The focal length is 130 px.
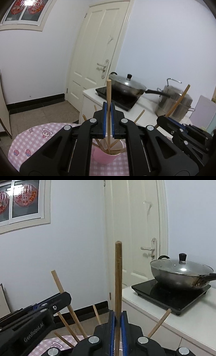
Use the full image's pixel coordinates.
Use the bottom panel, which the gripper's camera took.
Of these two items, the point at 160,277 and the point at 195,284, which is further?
the point at 160,277

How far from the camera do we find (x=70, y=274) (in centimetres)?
160.5

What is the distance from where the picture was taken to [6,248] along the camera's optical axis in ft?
3.860

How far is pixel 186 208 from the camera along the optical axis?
2.242ft

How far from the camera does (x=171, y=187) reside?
0.733 metres

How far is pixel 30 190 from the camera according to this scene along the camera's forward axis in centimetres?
124.1

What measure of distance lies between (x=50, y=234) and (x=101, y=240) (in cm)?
64.6

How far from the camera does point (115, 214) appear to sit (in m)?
1.398

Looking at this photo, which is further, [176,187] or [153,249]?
[153,249]

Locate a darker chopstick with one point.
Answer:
[118, 274]

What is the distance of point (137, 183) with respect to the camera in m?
1.012

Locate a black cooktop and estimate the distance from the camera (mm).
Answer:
[170, 295], 493 mm

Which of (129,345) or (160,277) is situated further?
(160,277)

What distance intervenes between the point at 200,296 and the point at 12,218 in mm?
1914

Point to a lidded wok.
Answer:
[179, 273]

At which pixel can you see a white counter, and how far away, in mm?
(213, 326), 309 mm

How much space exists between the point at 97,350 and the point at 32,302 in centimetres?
167.9

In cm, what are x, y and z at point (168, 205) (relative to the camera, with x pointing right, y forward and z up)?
(42.0, 79.9, 45.9)

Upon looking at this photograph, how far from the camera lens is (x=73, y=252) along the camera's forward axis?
1.573 m

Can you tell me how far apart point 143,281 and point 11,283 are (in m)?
1.476

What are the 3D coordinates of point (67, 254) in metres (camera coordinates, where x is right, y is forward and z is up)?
(-0.488, 1.545, 0.172)
